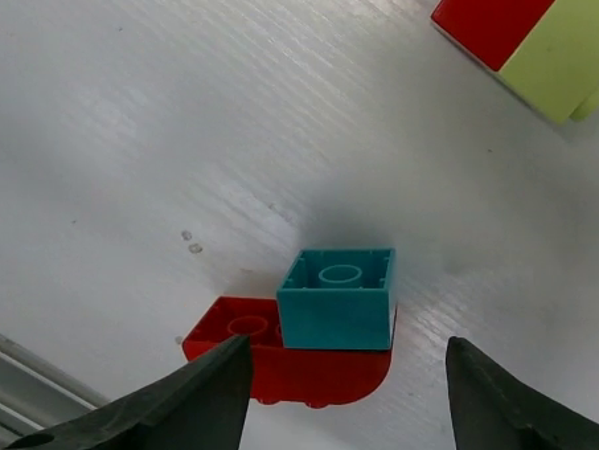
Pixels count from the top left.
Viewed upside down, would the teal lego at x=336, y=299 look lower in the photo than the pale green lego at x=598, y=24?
no
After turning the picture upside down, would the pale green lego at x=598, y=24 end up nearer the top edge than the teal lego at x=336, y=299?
no
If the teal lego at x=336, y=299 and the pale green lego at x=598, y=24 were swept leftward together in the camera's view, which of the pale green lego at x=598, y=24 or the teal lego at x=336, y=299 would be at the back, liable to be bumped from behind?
the pale green lego
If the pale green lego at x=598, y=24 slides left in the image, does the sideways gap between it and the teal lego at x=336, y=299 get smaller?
yes
